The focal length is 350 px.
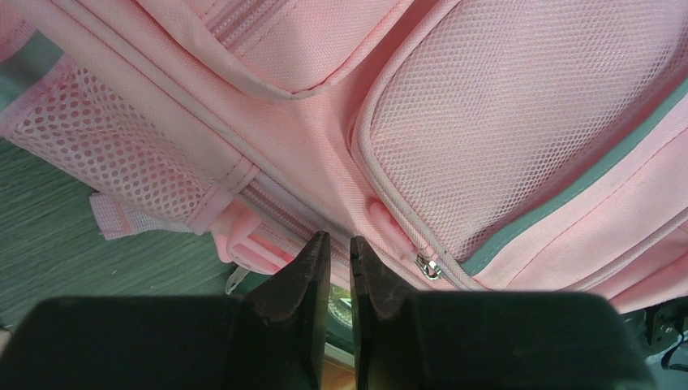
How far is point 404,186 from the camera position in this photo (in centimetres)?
14.6

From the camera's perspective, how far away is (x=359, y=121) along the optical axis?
0.13 meters

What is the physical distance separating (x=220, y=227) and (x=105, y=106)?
6.5 cm

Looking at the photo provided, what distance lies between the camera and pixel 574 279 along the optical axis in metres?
0.19

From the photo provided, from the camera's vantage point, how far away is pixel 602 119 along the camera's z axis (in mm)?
152

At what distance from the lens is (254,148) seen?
130 millimetres

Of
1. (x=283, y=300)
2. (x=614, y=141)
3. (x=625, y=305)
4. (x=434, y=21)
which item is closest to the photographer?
(x=283, y=300)

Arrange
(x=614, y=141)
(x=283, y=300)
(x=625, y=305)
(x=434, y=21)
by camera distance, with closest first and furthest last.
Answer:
(x=283, y=300), (x=434, y=21), (x=614, y=141), (x=625, y=305)

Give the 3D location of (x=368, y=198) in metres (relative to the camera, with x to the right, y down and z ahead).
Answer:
(0.011, 0.001, 0.154)

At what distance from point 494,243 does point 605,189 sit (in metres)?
0.06

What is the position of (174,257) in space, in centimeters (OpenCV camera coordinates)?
(-10.0, 3.5, 20.7)

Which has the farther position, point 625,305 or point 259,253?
point 625,305

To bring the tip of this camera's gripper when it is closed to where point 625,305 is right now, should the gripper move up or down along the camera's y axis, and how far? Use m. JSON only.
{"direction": "down", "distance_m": 0.047}

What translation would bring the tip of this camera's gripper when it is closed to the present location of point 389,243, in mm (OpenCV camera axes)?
(24, 4, 16)

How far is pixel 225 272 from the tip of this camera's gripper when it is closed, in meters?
0.10

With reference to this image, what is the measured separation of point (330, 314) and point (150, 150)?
0.15m

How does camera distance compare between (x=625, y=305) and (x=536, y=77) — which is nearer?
(x=536, y=77)

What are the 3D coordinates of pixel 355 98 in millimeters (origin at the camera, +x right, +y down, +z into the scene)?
(5, -38, 134)

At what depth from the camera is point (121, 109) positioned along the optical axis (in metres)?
0.12

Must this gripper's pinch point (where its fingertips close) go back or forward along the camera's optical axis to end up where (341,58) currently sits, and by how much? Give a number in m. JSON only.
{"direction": "back", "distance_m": 0.028}

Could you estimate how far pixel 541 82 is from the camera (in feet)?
0.46

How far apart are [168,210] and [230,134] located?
0.163 ft

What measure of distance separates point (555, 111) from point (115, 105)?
0.563 feet

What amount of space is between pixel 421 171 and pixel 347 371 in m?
0.19

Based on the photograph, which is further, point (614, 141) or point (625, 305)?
point (625, 305)

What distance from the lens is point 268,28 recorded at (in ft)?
0.36

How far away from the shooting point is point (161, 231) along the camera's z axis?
198 millimetres
